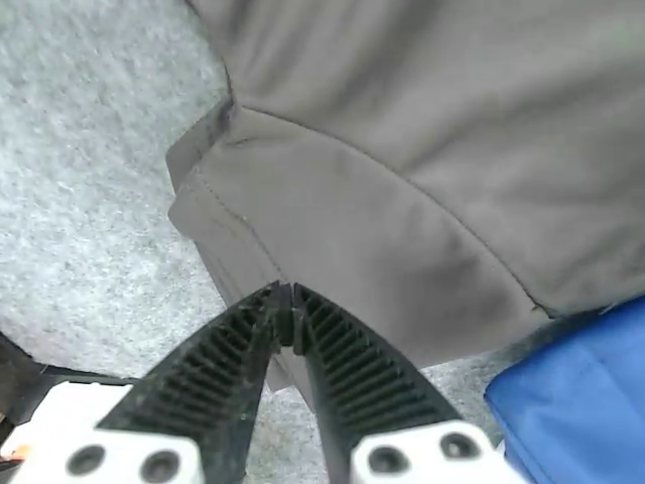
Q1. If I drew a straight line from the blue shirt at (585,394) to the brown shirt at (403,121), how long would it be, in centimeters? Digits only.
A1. 10.8

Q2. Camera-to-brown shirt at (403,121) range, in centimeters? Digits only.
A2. 14.7

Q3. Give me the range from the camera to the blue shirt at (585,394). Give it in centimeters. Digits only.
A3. 15.2

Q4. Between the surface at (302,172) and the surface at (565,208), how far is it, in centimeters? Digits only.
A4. 9.1

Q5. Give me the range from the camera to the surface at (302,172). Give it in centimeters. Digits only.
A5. 15.8

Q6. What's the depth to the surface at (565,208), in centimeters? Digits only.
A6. 15.7

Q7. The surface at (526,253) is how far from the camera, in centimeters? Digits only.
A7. 16.3

